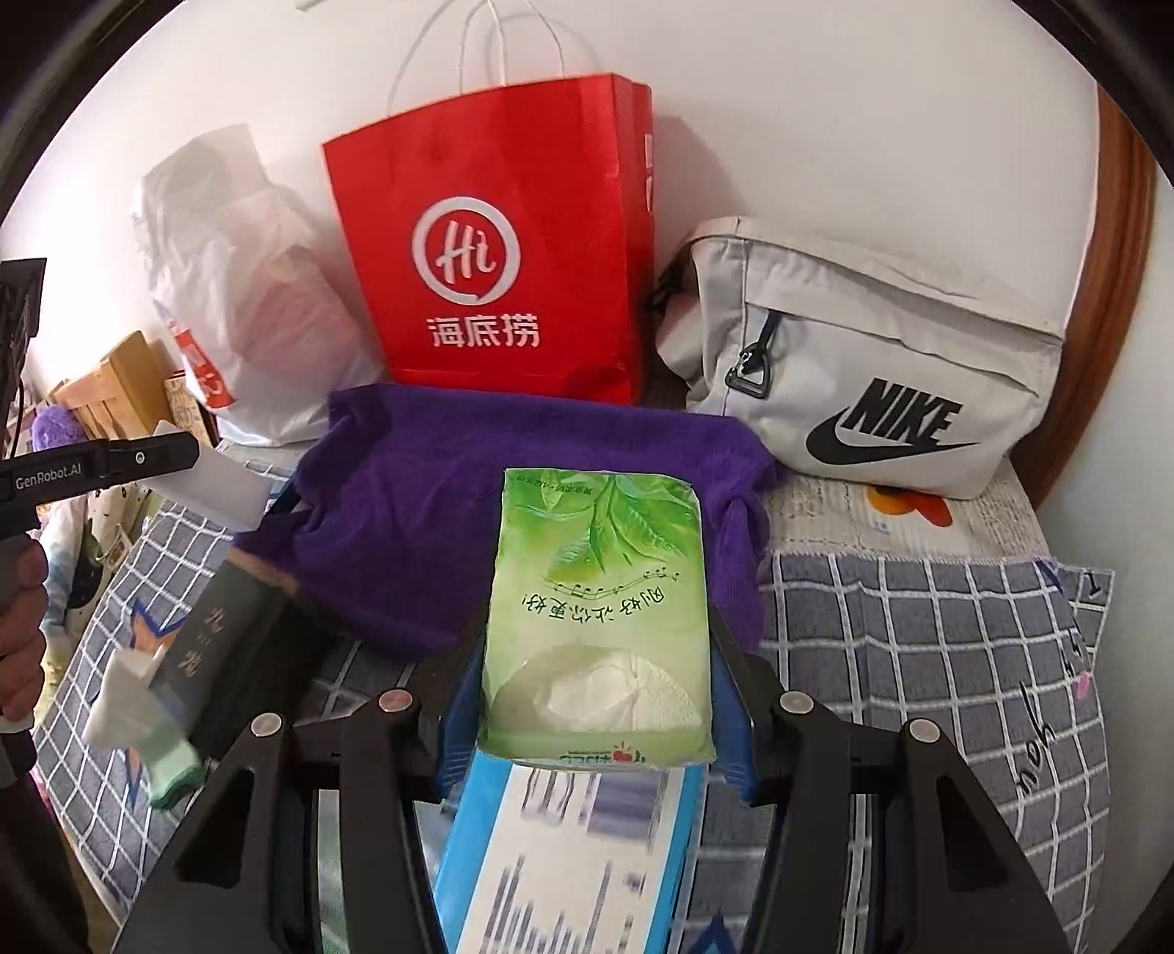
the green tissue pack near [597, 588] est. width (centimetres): 4.8
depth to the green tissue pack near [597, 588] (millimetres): 98
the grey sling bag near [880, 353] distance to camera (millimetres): 246
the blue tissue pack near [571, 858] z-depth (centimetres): 12.3
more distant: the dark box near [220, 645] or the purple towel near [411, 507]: purple towel
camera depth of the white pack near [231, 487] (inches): 7.2
